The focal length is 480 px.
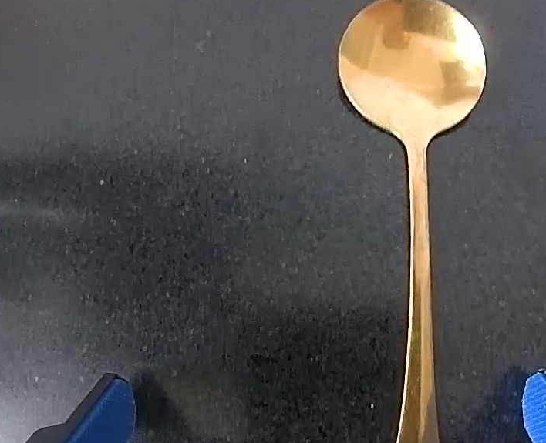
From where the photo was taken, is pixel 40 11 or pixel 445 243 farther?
pixel 40 11

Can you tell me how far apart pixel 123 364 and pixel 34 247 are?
48mm

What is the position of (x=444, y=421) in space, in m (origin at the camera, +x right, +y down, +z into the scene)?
(0.045, 0.053, 0.112)

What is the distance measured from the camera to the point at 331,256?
0.418 ft

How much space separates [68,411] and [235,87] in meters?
0.111

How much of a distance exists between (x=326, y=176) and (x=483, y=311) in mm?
58

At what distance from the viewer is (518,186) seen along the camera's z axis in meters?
0.128

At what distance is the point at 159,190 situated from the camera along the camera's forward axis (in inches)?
5.42

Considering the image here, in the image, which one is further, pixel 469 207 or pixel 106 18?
pixel 106 18

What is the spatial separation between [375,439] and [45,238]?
114mm

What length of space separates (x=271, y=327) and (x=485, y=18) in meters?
0.127

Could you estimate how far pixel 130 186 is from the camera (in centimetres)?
13.9

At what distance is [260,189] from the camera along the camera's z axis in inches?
5.30

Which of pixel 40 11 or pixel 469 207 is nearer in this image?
pixel 469 207

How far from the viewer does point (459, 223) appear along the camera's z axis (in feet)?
0.414

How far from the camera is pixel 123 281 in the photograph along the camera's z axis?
0.131 meters

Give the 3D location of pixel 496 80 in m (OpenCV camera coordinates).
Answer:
(0.071, -0.047, 0.138)

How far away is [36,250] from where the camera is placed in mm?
137

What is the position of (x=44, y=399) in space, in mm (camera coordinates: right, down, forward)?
(-70, 52, 124)

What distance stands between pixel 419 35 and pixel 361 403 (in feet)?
0.373

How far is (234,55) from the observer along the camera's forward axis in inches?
5.84
